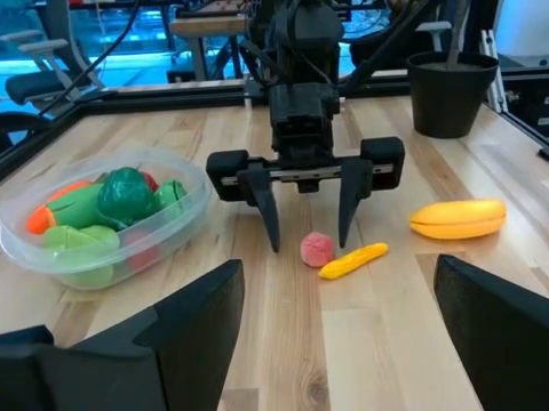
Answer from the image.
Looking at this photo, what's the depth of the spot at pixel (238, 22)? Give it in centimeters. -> ~183.5 cm
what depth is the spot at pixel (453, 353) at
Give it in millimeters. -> ~237 mm
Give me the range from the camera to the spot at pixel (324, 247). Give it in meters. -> ~0.315 m
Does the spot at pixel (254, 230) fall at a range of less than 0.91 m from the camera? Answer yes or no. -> Yes
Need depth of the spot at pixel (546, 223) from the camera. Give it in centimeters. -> ~33.8 cm
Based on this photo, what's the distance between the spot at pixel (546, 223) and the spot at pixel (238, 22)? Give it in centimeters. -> ~180.8 cm
